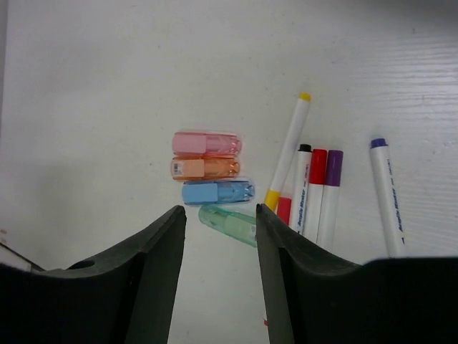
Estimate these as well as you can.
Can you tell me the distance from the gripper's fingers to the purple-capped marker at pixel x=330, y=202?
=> 13.2 cm.
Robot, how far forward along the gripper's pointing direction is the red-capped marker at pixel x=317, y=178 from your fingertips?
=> 7.3 cm.
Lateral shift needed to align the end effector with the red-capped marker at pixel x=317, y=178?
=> Right 8.1 cm.
